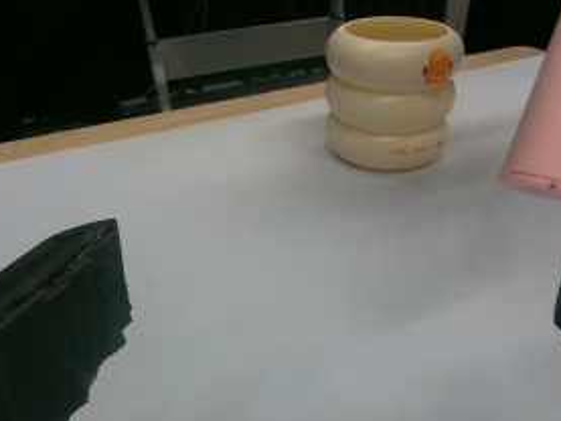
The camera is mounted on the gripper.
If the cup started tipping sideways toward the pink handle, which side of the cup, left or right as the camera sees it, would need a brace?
right
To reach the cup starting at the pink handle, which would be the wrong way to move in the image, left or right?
right
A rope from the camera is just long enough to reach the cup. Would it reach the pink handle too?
yes
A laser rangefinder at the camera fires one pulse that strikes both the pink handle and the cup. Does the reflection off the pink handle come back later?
no
